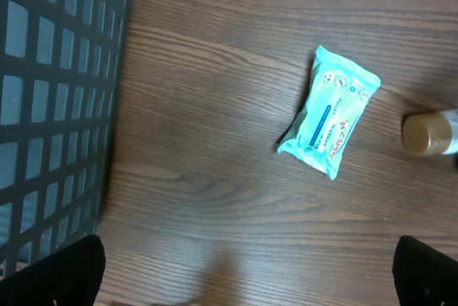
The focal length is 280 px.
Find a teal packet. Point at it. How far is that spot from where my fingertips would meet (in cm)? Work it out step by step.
Where the fingertips would meet: at (242, 251), depth ≈ 9.5 cm
Teal packet: at (343, 85), depth ≈ 30.2 cm
Ahead = object depth − fingertip depth = 30.2 − 9.5 = 20.7 cm
Right of the fingertips ≈ 11.0 cm
Down from the fingertips ≈ -10.9 cm
Straight-line distance = √(ahead² + right² + down²) = √(20.7² + 11.0² + (-10.9)²) = 25.9 cm
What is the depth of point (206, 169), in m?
0.346
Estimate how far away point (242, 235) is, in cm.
36.0
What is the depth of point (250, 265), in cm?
36.6
